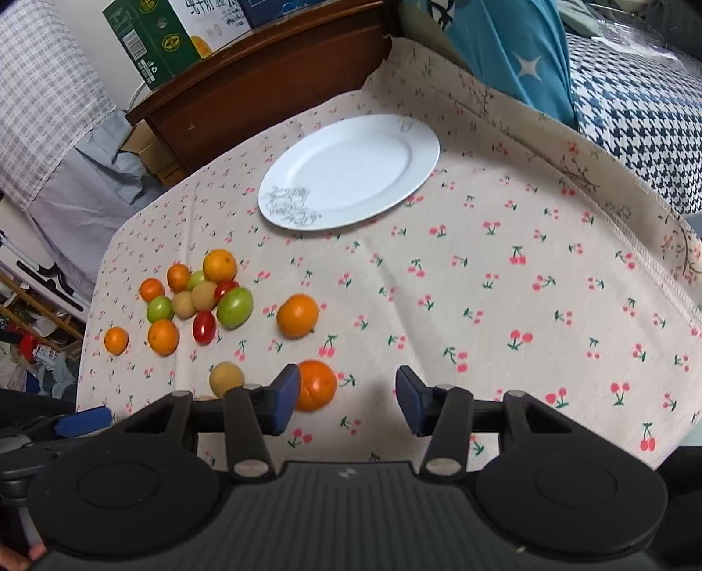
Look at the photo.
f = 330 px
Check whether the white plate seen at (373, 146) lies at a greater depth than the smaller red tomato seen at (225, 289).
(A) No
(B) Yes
B
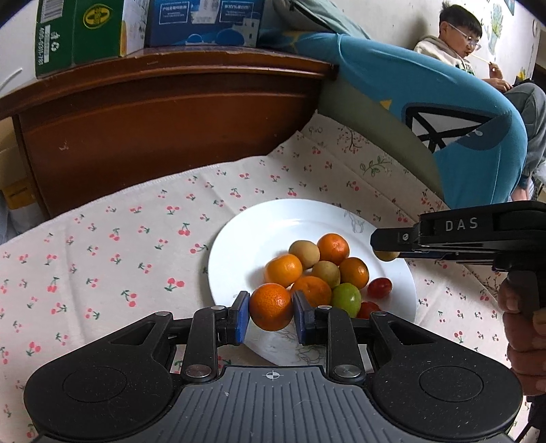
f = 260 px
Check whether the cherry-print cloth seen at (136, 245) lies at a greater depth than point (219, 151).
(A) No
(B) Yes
A
